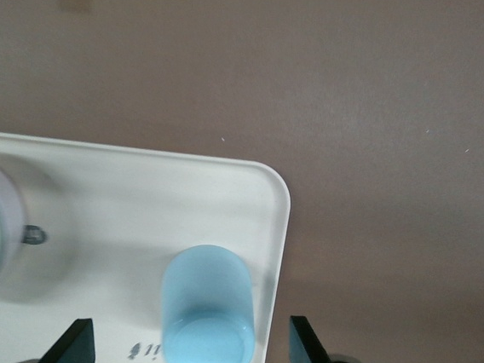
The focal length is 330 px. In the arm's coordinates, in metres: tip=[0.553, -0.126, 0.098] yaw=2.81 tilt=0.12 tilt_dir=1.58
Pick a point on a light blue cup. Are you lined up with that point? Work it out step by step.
Light blue cup: pixel (208, 331)
Going straight down, the gripper lands at: (194, 301)
Gap right in the picture ≈ 0.008 m
Gap up in the picture ≈ -0.010 m
Picture right, in the arm's axes = (cos(yaw), sin(yaw)) = (cos(2.81), sin(2.81)) = (-0.946, 0.326)
Picture up, in the arm's axes = (-sin(yaw), cos(yaw)) = (-0.326, -0.946)
Move = gap right · picture right + gap up · picture up = 0.008 · (-0.946, 0.326) + (-0.010) · (-0.326, -0.946) = (-0.004, 0.012) m
Goal = tip + move = (0.553, -0.126) + (-0.004, 0.012) = (0.549, -0.114) m
Distance to move = √((-0.004)² + 0.012²) = 0.013 m
Lined up (within 0.02 m)? 0.013 < 0.02, so yes
